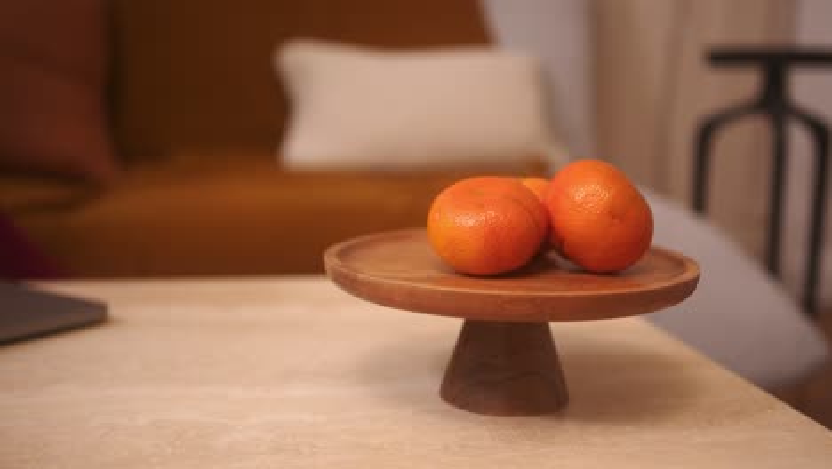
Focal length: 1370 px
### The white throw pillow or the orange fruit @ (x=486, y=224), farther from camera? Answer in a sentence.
Checking the white throw pillow against the orange fruit @ (x=486, y=224), the farther from the camera turns out to be the white throw pillow.

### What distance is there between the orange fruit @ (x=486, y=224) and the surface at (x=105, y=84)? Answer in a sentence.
The distance from the orange fruit @ (x=486, y=224) to the surface at (x=105, y=84) is 157 cm.

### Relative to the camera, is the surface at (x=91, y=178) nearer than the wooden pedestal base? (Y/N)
N

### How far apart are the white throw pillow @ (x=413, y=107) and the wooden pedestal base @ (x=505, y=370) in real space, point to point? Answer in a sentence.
The real-world distance between the white throw pillow @ (x=413, y=107) and the wooden pedestal base @ (x=505, y=370) is approximately 125 cm.

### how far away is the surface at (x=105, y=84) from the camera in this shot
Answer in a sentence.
The distance from the camera to the surface at (x=105, y=84) is 235 cm.

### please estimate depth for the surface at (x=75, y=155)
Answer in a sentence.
The camera is separated from the surface at (x=75, y=155) by 200 cm.

